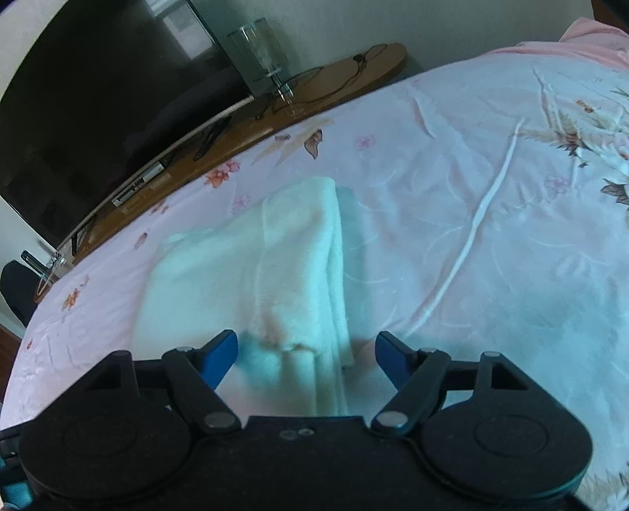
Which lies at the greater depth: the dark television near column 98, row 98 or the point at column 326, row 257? dark television near column 98, row 98
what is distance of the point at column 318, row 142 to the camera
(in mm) 331
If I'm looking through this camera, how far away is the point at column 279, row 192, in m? 0.239
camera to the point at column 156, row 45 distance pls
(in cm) 55.4
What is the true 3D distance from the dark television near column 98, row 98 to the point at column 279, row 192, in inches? 34.5
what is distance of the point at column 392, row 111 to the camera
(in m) 0.310
